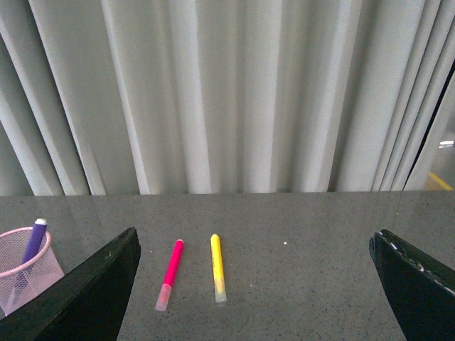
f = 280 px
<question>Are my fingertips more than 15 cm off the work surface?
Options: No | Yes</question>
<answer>Yes</answer>
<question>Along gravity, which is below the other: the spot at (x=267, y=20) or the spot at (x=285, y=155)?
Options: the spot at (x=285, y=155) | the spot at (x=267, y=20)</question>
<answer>the spot at (x=285, y=155)</answer>
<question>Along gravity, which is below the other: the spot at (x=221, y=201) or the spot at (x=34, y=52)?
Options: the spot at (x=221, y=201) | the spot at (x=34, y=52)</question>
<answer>the spot at (x=221, y=201)</answer>
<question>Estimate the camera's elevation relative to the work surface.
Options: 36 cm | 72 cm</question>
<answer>36 cm</answer>
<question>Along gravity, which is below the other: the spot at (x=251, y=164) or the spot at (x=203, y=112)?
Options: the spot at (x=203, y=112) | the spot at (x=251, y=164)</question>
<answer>the spot at (x=251, y=164)</answer>
